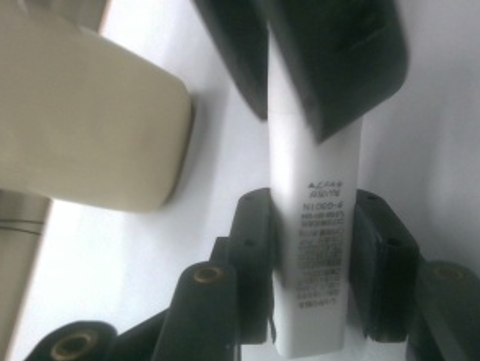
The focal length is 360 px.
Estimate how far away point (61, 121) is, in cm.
15.2
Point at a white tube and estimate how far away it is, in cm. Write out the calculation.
Position in the image: (314, 169)
Endpoints: (273, 198), (355, 198)
Apparent size = 355 - 273 = 82 px
Physical size ≈ 2.1 cm
Depth = focal length × physical size / apparent size = 360 × 2.1 / 82 = 9.2 cm
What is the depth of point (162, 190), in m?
0.197
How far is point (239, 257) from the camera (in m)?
0.076
